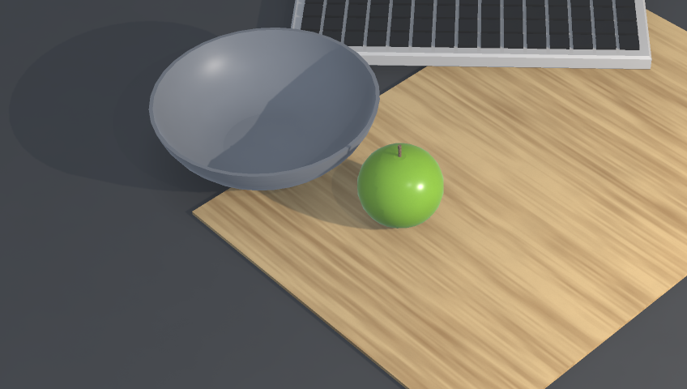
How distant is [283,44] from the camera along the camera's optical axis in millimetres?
1230

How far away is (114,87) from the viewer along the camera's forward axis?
126.4cm

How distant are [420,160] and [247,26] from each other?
28.9 cm

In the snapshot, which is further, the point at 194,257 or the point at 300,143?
the point at 300,143

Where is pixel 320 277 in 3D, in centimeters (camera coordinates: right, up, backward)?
(-1.7, -6.0, -109.2)

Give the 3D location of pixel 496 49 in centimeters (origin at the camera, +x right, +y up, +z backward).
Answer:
(12.6, 12.0, -125.3)

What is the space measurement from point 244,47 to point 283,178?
168mm

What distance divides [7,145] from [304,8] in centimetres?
27.8

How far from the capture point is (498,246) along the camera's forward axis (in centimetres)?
110.7

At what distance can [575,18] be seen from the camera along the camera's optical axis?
1274 mm

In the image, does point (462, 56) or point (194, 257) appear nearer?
point (194, 257)

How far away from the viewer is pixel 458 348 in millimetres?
1038

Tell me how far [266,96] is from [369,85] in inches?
3.77

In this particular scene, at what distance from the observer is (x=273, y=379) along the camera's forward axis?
3.376 feet

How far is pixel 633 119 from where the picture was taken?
1.204 m

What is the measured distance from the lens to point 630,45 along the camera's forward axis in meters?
1.245

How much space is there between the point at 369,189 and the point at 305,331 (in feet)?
0.376

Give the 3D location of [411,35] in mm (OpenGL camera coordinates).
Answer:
(57, 134, -1272)

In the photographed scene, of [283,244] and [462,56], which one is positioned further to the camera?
[462,56]

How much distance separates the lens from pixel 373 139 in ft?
3.932

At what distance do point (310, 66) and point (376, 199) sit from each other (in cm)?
17.9
